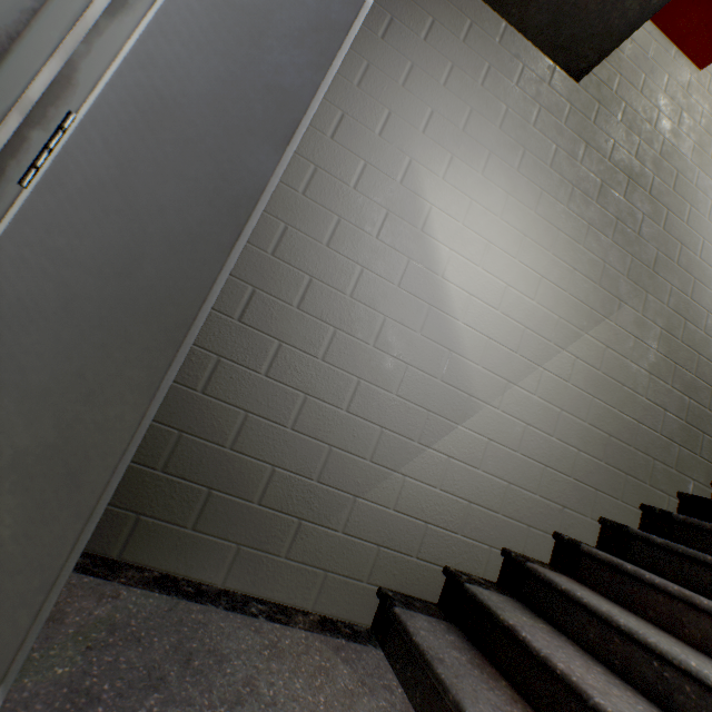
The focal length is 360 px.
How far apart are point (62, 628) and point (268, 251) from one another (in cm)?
140

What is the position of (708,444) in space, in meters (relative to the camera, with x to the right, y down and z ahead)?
(2.40, 0.60, 2.43)

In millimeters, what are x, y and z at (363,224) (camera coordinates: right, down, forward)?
(35, -647, 1746)

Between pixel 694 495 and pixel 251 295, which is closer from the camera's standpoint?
pixel 251 295

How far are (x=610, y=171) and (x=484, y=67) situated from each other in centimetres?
107

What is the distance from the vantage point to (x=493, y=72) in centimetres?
208

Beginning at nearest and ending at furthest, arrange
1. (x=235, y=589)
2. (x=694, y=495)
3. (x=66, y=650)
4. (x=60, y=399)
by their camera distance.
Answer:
1. (x=60, y=399)
2. (x=66, y=650)
3. (x=235, y=589)
4. (x=694, y=495)

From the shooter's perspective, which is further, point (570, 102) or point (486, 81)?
point (570, 102)

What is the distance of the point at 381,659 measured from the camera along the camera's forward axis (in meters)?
1.40

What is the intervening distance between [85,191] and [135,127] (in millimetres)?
167

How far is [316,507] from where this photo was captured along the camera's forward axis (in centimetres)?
157

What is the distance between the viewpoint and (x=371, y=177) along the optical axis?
70.1 inches

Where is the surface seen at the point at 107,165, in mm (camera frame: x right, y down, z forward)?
(-484, -372, 693)

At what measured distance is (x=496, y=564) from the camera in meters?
1.83

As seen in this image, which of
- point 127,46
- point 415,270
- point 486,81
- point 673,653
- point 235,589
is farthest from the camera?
point 486,81

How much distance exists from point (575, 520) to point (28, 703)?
232 cm

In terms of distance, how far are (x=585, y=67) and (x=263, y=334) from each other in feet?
8.43

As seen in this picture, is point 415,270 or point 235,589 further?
point 415,270

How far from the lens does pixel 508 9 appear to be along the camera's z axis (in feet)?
6.84

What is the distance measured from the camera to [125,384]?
0.64m

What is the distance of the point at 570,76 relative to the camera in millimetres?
2275

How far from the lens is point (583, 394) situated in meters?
2.11

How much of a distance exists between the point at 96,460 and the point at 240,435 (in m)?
0.89
